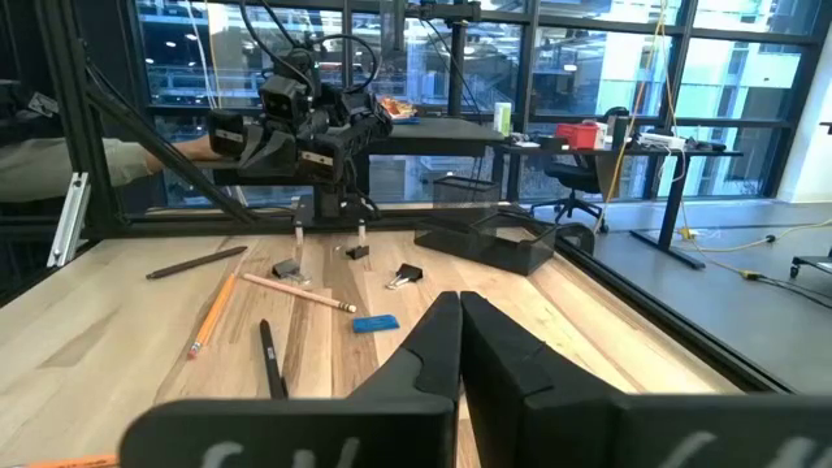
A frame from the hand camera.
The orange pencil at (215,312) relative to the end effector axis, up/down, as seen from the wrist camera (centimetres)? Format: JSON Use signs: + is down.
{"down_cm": 19.1}
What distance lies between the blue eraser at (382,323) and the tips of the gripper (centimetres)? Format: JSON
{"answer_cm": 36.4}
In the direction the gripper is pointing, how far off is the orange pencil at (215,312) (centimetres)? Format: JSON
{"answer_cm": 31.1}
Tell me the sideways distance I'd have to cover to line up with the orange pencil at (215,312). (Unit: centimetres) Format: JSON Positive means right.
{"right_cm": -24.5}
